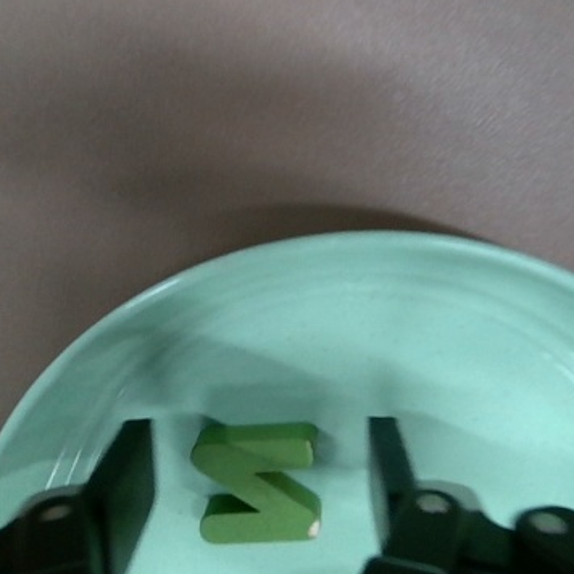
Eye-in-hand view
sideways move needed to align with the round light-green plastic plate at <534, 390>?
(A) left: 0.070 meters
(B) right: 0.070 meters
B
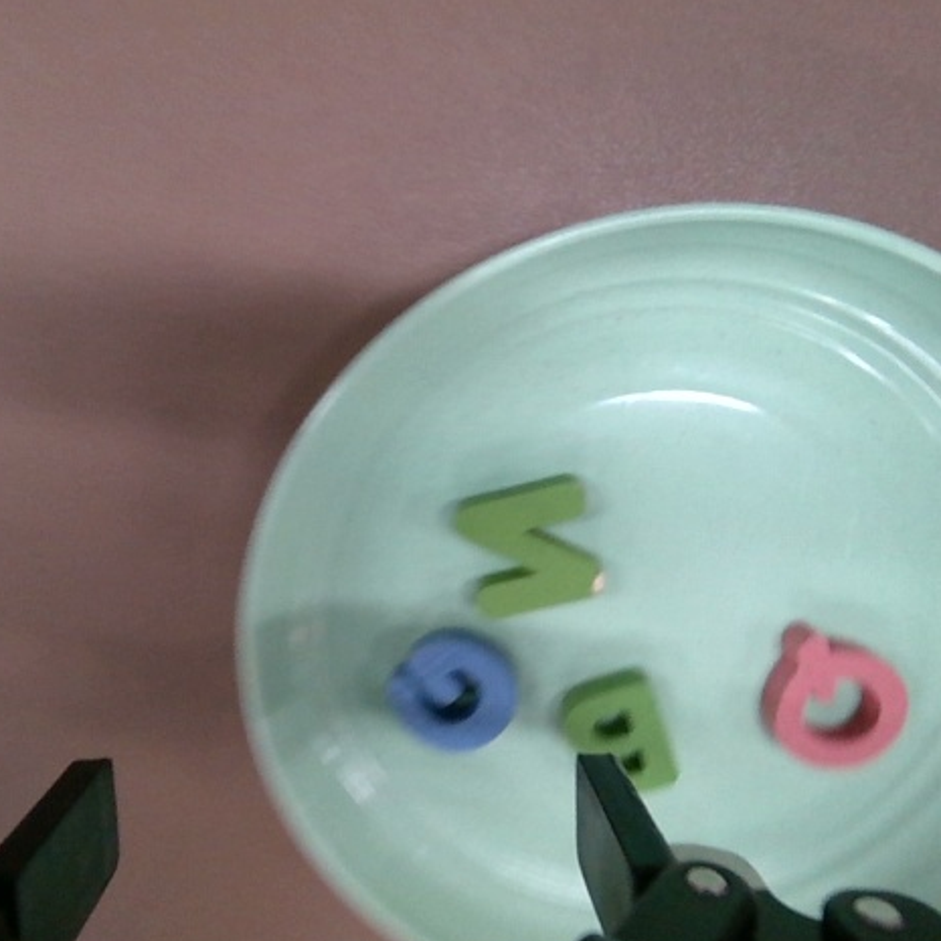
sideways move needed to align with the round light-green plastic plate at <790, 401>?
(A) right: 0.102 meters
(B) left: 0.102 meters
A
